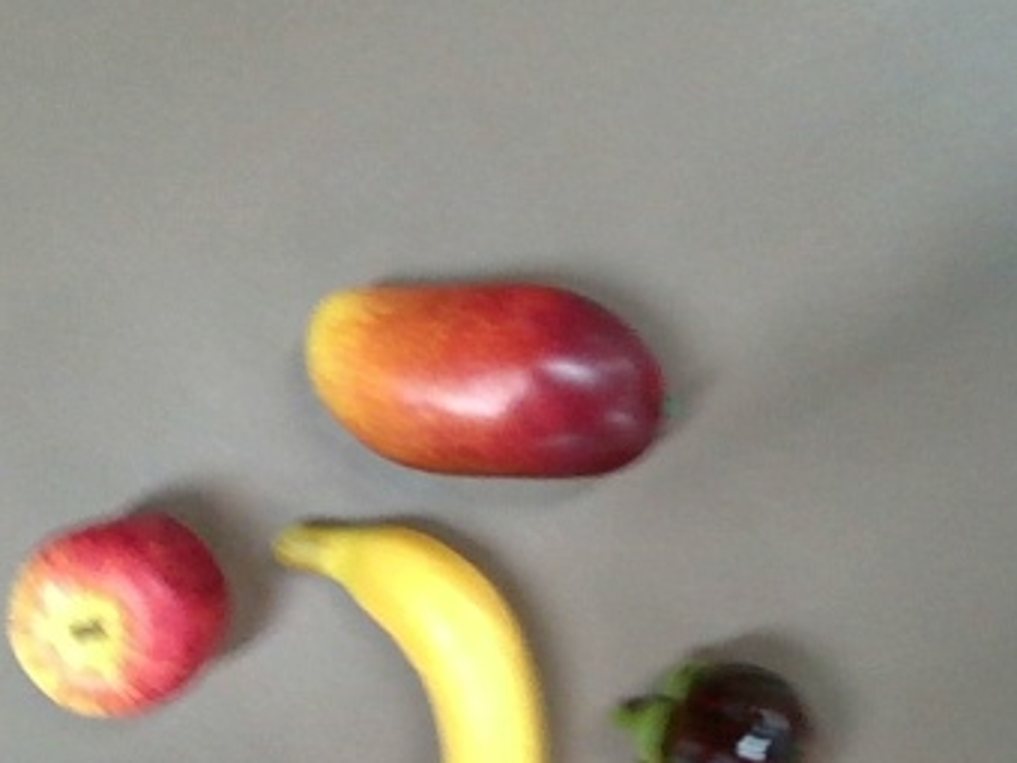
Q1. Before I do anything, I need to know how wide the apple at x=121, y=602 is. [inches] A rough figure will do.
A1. 3

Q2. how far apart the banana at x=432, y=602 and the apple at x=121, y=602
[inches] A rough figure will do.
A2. 4

